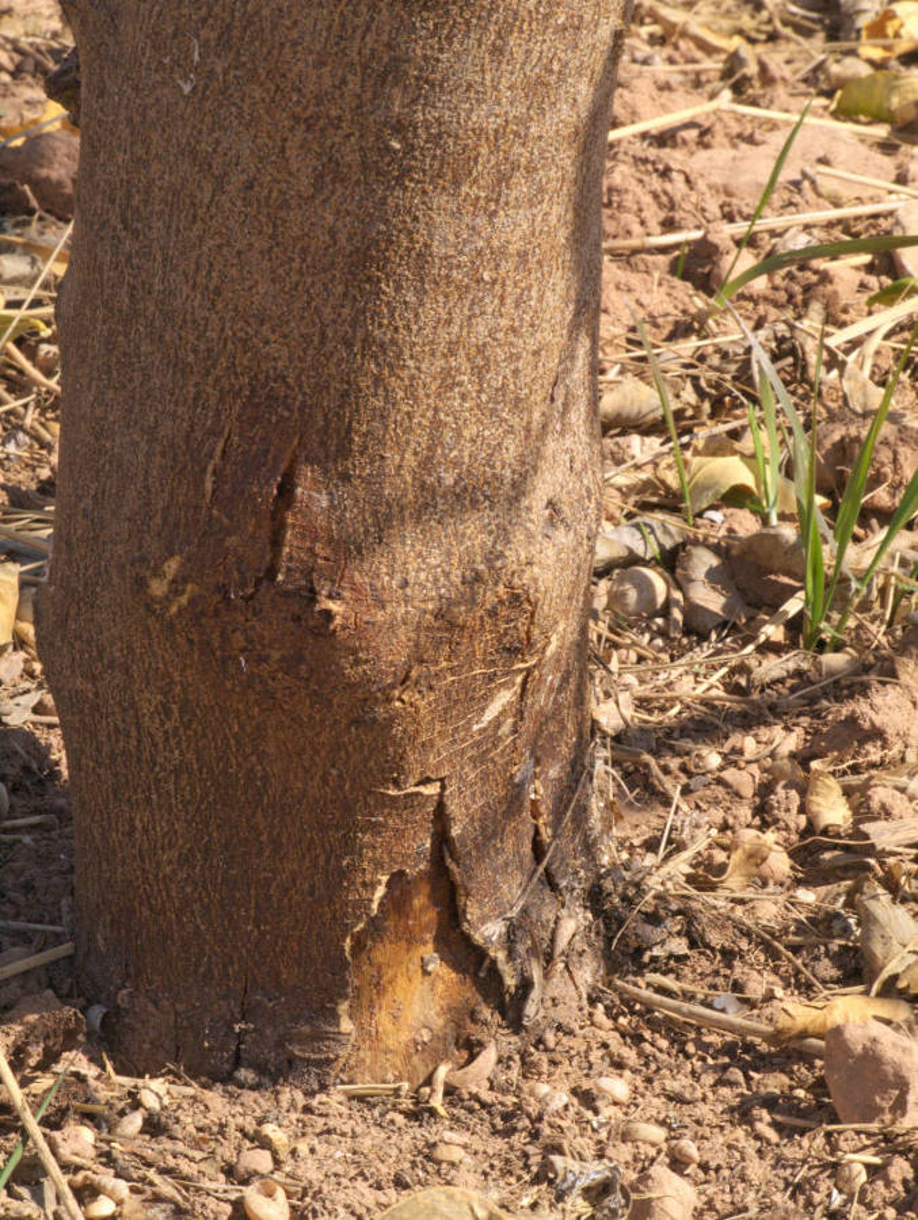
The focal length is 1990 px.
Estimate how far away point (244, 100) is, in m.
0.485
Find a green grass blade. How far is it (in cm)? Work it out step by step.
Pixel: (666, 415)
Endpoints: (633, 312), (693, 521)
Size in pixels = √((693 − 633)² + (521 − 312)²) = 217 px
Real size ≈ 8.1 cm
Depth = focal length × real size / size in pixels = 1990 × 8.1 / 217 = 74.3 cm
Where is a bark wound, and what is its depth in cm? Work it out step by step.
Pixel: (412, 964)
Endpoints: (396, 1078), (440, 780)
Size in pixels = √((440 − 396)² + (1078 − 780)²) = 301 px
Real size ≈ 8.8 cm
Depth = focal length × real size / size in pixels = 1990 × 8.8 / 301 = 58.2 cm
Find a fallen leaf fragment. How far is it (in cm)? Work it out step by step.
Pixel: (835, 1014)
Endpoints: (776, 1024), (910, 1005)
Size in pixels = √((910 − 776)² + (1024 − 1005)²) = 135 px
Real size ≈ 4.0 cm
Depth = focal length × real size / size in pixels = 1990 × 4.0 / 135 = 59.0 cm
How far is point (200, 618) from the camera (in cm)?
52.2
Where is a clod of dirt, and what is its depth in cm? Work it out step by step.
Pixel: (707, 590)
Endpoints: (693, 546), (719, 625)
Size in pixels = √((719 − 693)² + (625 − 546)²) = 83 px
Real size ≈ 3.2 cm
Depth = focal length × real size / size in pixels = 1990 × 3.2 / 83 = 76.7 cm
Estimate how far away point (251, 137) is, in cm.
48.6
